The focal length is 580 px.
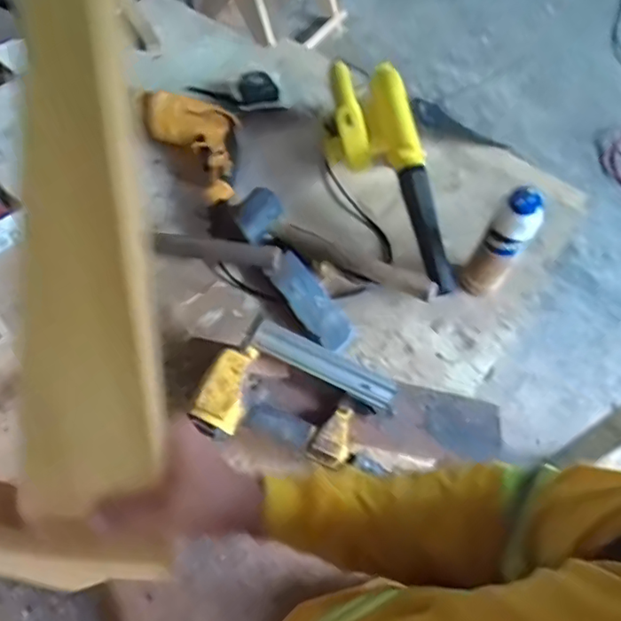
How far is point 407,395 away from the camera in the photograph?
0.774m

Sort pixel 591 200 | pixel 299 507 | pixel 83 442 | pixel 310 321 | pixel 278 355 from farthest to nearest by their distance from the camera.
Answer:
pixel 591 200 > pixel 310 321 > pixel 278 355 > pixel 299 507 > pixel 83 442

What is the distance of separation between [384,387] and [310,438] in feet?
0.396

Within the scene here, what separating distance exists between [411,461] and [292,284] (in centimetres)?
29.6

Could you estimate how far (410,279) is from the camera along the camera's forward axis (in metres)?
0.827

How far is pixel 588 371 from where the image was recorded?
5.578 feet

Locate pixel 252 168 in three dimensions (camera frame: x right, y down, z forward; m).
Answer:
(-0.099, -0.243, 0.983)

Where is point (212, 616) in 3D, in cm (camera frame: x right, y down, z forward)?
(-11.0, 34.2, 64.5)

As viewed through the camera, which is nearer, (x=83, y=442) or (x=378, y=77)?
(x=83, y=442)

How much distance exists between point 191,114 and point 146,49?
24.7cm

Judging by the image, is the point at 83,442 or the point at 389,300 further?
the point at 389,300

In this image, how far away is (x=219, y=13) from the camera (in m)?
2.173

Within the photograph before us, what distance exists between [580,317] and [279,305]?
4.270 feet

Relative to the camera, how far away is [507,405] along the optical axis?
1.634 m

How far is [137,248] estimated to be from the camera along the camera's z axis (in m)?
0.891

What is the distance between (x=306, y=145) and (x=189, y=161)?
27.0 centimetres

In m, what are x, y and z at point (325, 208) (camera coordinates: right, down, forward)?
(0.025, -0.173, 0.975)

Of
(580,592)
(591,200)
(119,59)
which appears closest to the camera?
(580,592)

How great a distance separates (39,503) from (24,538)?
81 millimetres

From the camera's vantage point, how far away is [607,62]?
2.384 meters

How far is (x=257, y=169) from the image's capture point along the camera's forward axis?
987 millimetres

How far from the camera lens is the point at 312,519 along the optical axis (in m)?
0.429

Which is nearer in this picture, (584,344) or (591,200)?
(584,344)
